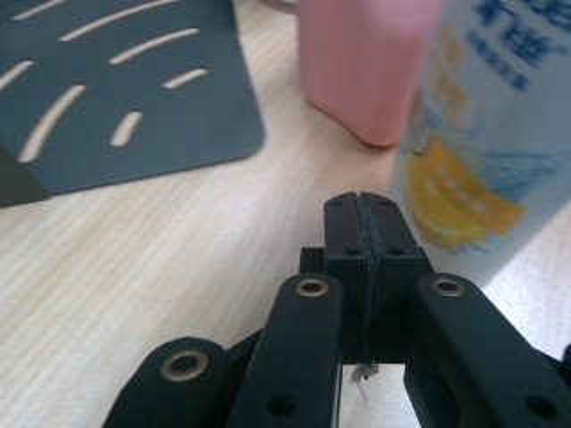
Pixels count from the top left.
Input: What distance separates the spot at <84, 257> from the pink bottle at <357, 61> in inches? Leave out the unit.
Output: 5.4
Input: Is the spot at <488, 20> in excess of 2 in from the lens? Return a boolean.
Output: True
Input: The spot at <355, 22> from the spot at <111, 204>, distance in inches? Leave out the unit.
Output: 5.1
